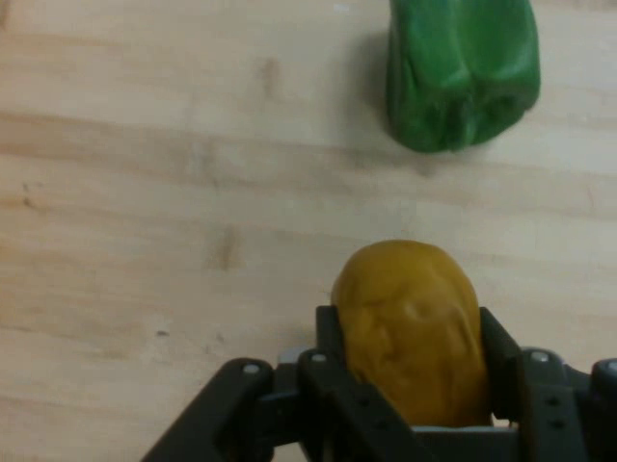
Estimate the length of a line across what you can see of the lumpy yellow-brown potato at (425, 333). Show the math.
Real size: about 3.7 cm
Edge pixels: (344, 343), (479, 327)
Size in the image = sqrt((479 - 344)^2 + (343 - 327)^2) = 136 px
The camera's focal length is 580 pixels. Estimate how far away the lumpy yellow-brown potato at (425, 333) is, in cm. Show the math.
Distance from the camera = focal length * real size / size in the image = 580 * 3.7 / 136 = 15.8 cm
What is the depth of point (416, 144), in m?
0.30
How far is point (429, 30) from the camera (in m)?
0.26
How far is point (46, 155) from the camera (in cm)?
31.0
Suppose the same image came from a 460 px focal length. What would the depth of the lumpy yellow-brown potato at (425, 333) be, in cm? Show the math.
Distance from the camera = focal length * real size / size in the image = 460 * 3.7 / 136 = 12.5 cm
